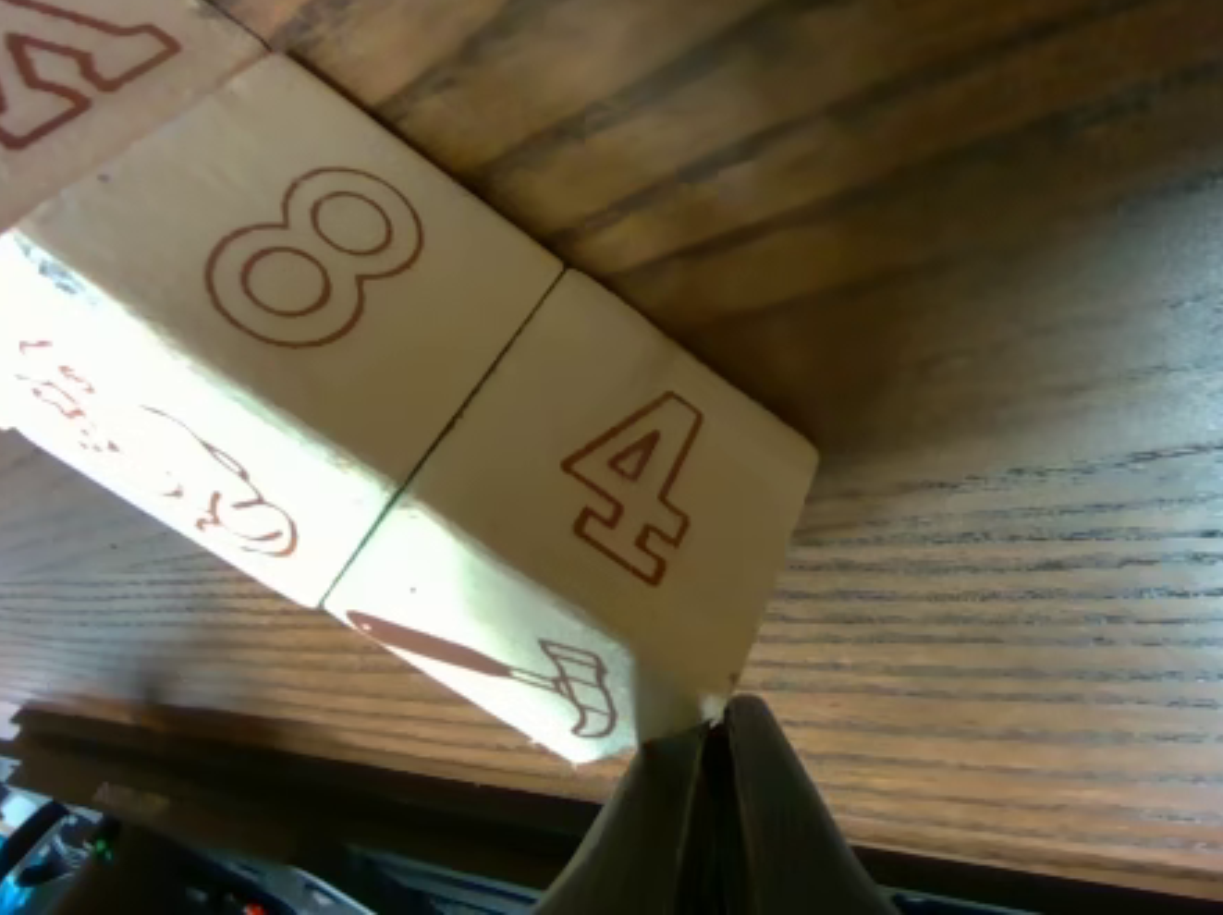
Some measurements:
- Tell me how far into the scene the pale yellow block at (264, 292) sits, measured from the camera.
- 2.8 in
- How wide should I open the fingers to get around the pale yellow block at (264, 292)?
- 1.3 in
